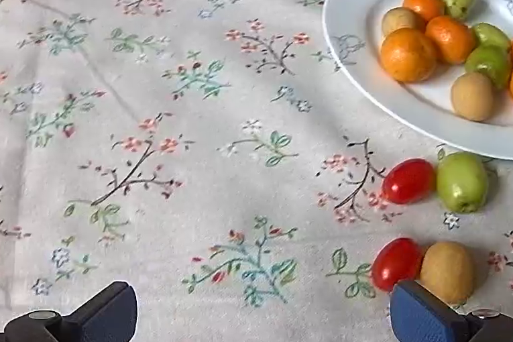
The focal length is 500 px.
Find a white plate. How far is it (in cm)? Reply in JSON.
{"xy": [355, 7], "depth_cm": 33.0}
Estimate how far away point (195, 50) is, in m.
0.32
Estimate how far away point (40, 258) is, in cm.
22.2
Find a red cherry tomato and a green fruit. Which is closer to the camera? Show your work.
Red cherry tomato: at (396, 263), depth ≈ 21.4 cm
Green fruit: at (459, 176), depth ≈ 23.6 cm
Comparison: 21.4 < 23.6
Answer: red cherry tomato
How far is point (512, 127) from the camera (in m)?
0.28
